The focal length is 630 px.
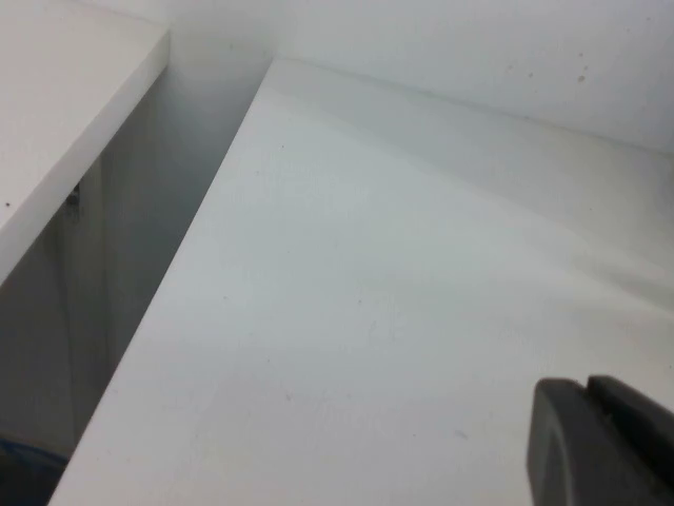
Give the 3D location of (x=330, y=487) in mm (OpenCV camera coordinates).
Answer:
(-1, 93, 263)

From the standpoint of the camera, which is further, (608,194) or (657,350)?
(608,194)

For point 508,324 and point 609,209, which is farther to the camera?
point 609,209

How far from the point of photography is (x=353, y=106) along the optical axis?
21.40 inches

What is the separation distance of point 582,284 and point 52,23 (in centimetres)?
46.7

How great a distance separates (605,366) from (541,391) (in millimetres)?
280

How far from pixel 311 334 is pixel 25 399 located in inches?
29.06

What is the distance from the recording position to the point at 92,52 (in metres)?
0.52

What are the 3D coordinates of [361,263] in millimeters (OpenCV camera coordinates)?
(17, 1, 382)

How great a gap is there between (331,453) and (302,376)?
0.04m

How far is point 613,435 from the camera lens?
0.292 ft

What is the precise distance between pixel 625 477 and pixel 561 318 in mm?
322

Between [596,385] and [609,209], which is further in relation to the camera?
[609,209]

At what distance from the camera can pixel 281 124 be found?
493mm

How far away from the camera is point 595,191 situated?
1.709 feet

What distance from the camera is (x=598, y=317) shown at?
1.288ft

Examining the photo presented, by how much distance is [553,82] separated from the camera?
58.1 centimetres

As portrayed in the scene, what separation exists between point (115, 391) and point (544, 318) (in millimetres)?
245

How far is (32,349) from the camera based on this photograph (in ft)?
2.72

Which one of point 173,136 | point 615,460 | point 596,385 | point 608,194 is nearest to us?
point 615,460

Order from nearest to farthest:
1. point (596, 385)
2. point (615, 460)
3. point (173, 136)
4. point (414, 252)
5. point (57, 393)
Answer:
point (615, 460) < point (596, 385) < point (414, 252) < point (173, 136) < point (57, 393)

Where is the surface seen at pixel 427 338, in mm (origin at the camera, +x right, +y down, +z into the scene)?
(51, 42, 345)

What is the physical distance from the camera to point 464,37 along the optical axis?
0.56m
